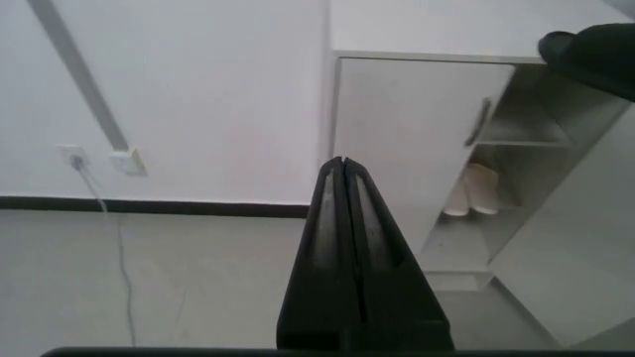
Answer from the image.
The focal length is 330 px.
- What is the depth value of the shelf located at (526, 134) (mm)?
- Around 647 mm.
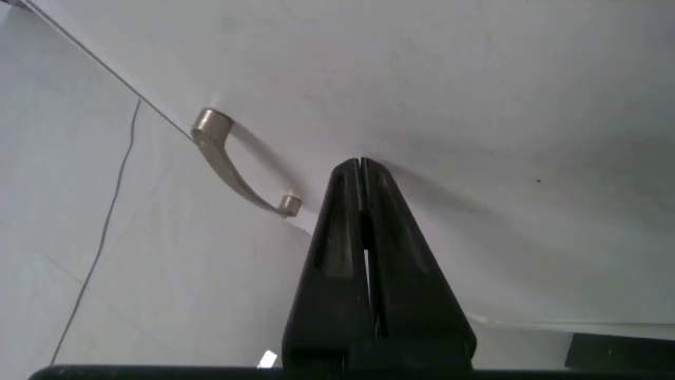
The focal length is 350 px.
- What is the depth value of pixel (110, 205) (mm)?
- Around 1063 mm.
